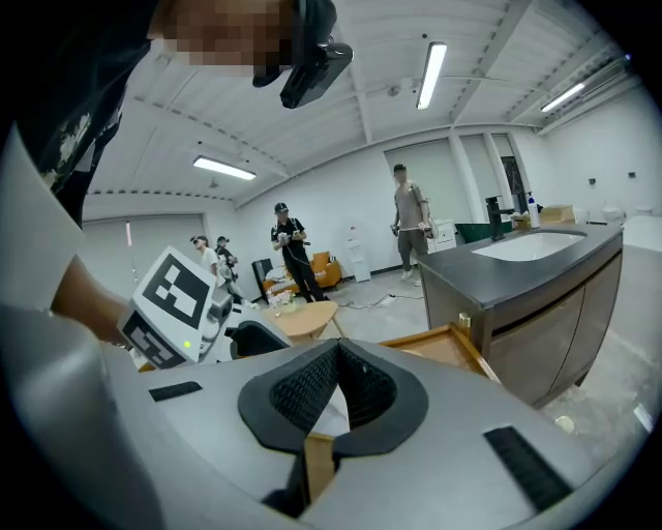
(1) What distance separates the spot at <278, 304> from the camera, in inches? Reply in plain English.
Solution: The distance between the lens and the spot at <278, 304> is 50.3 in.
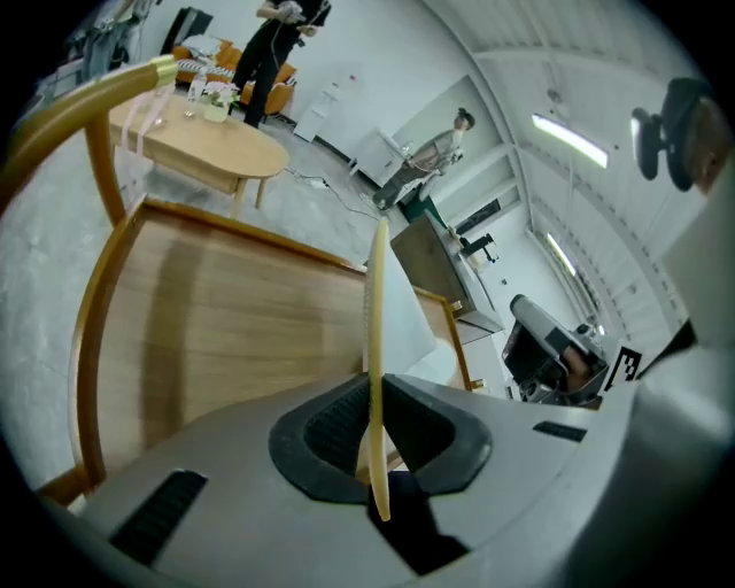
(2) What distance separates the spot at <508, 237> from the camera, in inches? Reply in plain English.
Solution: The distance between the lens and the spot at <508, 237> is 169.3 in.
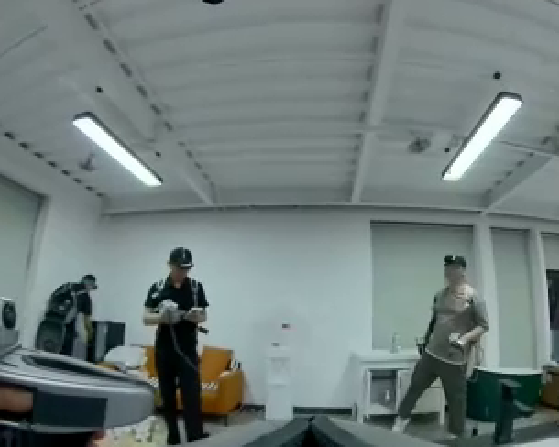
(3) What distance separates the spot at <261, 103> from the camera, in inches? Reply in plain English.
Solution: The distance between the lens and the spot at <261, 103> is 91.6 in.
